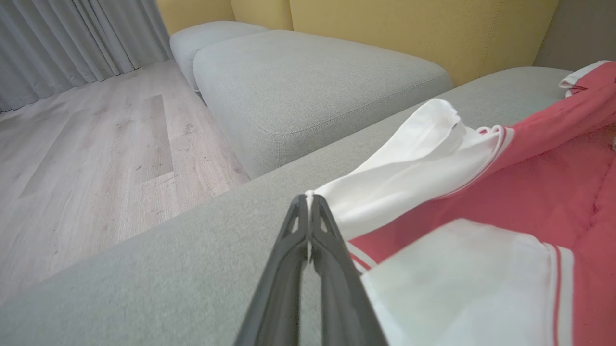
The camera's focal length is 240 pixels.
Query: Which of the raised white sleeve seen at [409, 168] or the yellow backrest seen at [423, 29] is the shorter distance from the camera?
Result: the raised white sleeve
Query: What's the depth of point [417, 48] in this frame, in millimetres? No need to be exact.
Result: 717 millimeters
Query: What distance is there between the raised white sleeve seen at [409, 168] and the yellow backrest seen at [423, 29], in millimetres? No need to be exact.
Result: 747 millimeters
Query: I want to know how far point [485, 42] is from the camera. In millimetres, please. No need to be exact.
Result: 569 millimeters
